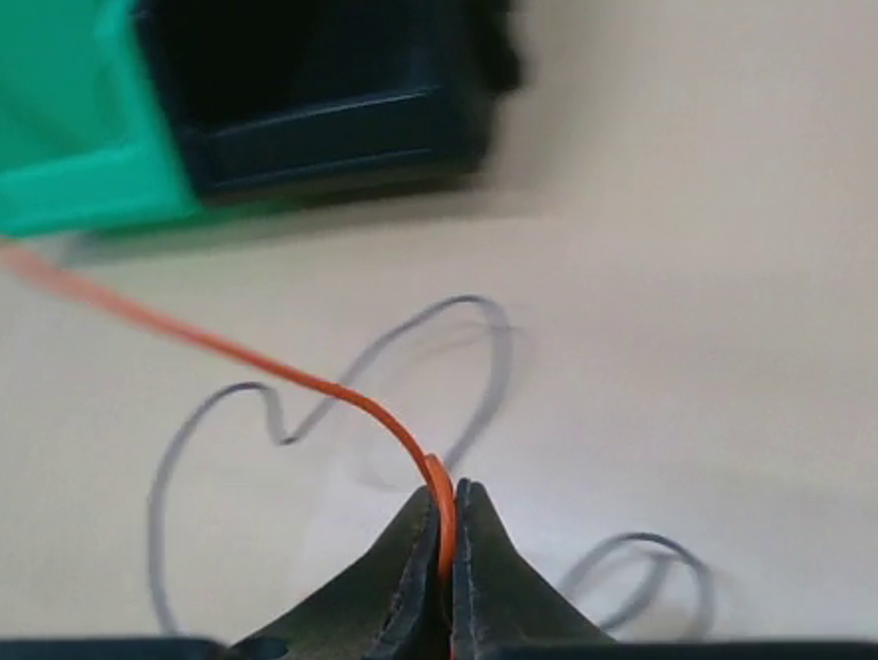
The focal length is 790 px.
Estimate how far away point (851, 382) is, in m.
0.202
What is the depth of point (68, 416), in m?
0.326
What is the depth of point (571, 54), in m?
0.285
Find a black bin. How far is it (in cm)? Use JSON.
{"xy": [326, 54], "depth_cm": 34.0}
